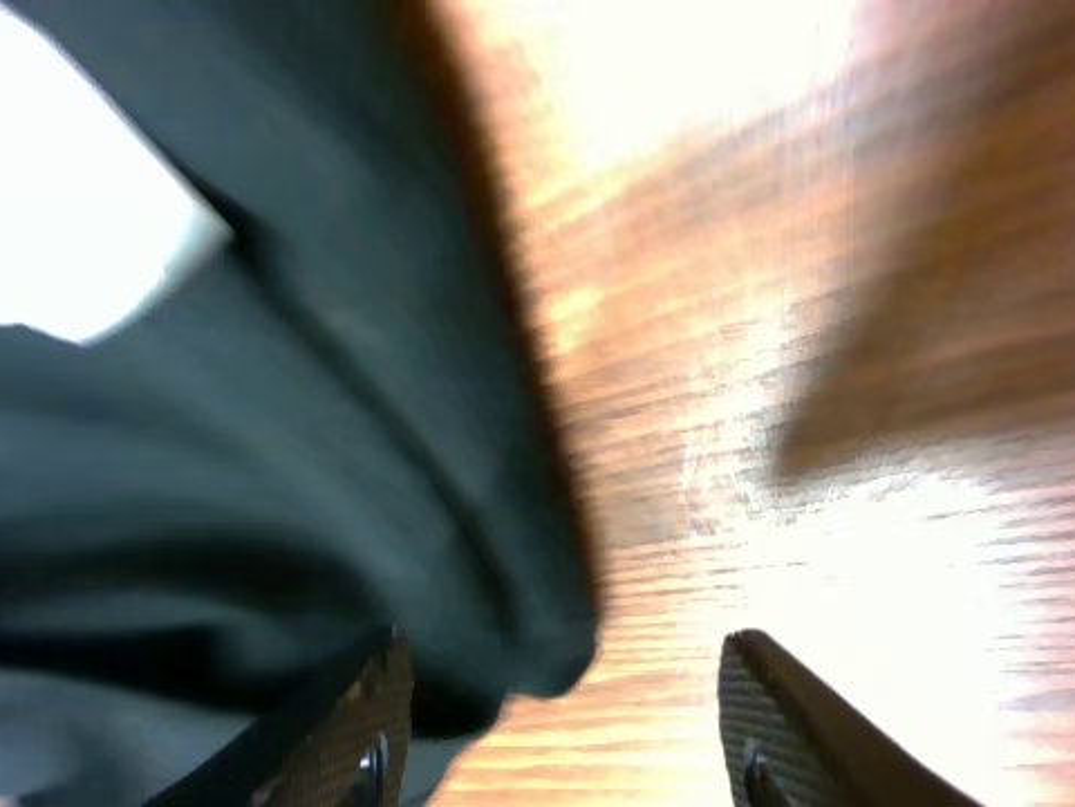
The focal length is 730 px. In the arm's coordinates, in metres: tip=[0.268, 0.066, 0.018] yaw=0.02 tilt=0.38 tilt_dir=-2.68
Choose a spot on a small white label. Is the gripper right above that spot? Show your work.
Small white label: at (14, 187)
Where the gripper would land: (628, 512)
Offset right in the picture: about -0.088 m
Offset up in the picture: about 0.050 m
Picture right, in the arm's axes = (cos(yaw), sin(yaw)) = (cos(0.02), sin(0.02)) = (1.000, 0.020)
Picture up, in the arm's axes = (-sin(yaw), cos(yaw)) = (-0.020, 1.000)
Move = offset right * picture right + offset up * picture up = -0.088 * (1.000, 0.020) + 0.050 * (-0.020, 1.000) = (-0.089, 0.048) m
Goal = tip + move = (0.268, 0.066) + (-0.089, 0.048) = (0.179, 0.114) m
Distance to move = sqrt((-0.089)^2 + 0.048^2) = 0.101 m
Lined up (within 0.02 m)? 0.101 >= 0.02, so no
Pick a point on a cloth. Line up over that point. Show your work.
Cloth: at (238, 485)
Where the gripper would land: (628, 512)
Offset right in the picture: about -0.070 m
Offset up in the picture: about -0.005 m, after correcting for the viewing angle (in raw pixels, the point is above the landing spot)
Picture right, in the arm's axes = (cos(yaw), sin(yaw)) = (cos(0.02), sin(0.02)) = (1.000, 0.020)
Picture up, in the arm's axes = (-sin(yaw), cos(yaw)) = (-0.020, 1.000)
Move = offset right * picture right + offset up * picture up = -0.070 * (1.000, 0.020) + (-0.005) * (-0.020, 1.000) = (-0.070, -0.006) m
Goal = tip + move = (0.268, 0.066) + (-0.070, -0.006) = (0.198, 0.060) m
Distance to move = sqrt((-0.070)^2 + (-0.006)^2) = 0.070 m
Already lined up (within 0.02 m)? 0.070 >= 0.02, so no
